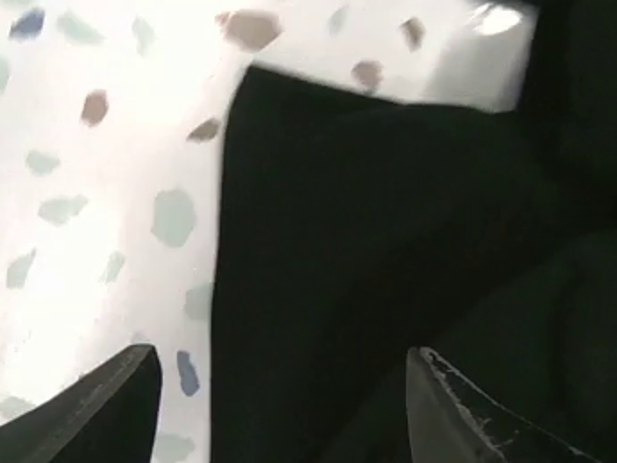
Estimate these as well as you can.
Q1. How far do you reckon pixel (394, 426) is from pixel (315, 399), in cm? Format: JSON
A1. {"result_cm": 2.9}

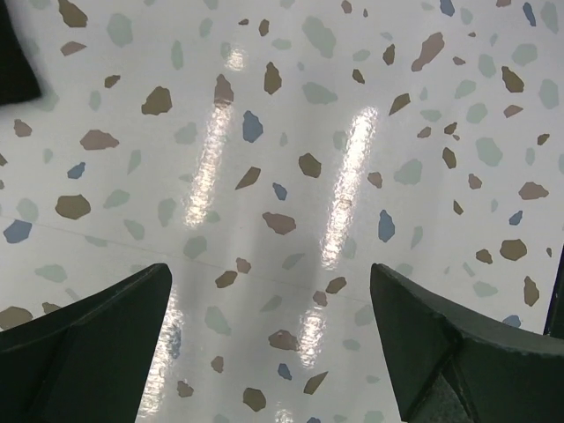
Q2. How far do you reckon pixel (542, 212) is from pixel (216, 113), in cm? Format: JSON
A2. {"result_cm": 22.1}

